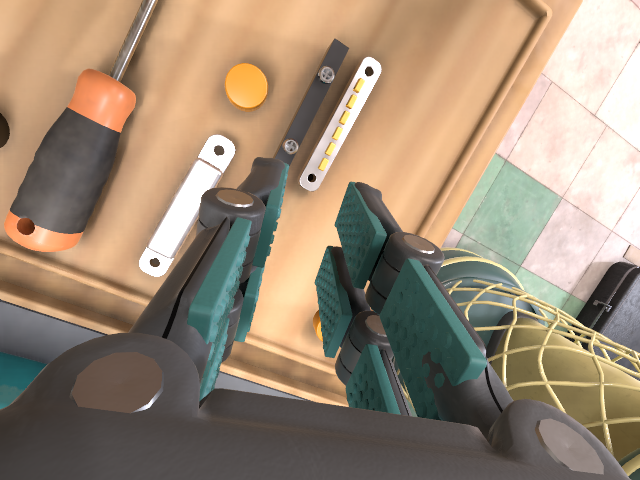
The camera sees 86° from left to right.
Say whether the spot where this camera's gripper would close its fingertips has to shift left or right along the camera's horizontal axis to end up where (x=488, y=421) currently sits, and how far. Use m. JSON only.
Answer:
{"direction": "right", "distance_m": 0.033}

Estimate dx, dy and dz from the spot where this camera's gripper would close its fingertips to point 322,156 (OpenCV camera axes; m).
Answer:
(0.008, -0.056, 0.089)

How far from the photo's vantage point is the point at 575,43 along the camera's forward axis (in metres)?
1.162

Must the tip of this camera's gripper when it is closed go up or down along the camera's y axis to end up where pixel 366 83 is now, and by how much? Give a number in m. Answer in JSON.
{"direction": "up", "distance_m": 0.100}

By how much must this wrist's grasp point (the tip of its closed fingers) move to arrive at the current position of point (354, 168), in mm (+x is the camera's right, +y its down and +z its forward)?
(30, -52, 105)

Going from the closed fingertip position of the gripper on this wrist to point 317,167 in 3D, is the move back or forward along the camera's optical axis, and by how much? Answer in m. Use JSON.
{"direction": "forward", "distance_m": 0.090}

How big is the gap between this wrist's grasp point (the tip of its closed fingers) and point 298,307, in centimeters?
13.1

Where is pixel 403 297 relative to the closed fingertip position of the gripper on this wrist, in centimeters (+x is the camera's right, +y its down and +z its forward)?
(2.7, 1.1, -4.5)

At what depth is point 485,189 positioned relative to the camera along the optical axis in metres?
1.228

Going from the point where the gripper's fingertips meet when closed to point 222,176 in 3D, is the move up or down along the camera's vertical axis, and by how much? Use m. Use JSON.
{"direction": "up", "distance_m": 0.044}

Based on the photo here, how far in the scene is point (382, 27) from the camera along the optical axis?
216 mm

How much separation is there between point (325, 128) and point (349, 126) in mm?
15

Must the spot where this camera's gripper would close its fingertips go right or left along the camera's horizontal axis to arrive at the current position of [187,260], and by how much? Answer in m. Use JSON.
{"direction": "left", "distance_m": 0.020}

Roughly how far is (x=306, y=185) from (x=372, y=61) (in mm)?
86

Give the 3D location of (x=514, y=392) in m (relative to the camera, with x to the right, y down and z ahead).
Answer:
(0.565, 0.443, 0.994)

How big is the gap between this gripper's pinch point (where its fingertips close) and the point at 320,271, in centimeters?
2.3

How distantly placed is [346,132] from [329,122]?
1.3cm

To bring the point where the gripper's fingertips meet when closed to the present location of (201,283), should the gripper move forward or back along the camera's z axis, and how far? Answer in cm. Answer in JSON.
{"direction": "back", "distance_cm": 7.4}

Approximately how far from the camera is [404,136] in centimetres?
23.6

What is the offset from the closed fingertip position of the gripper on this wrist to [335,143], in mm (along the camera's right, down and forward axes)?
(16, -65, 89)
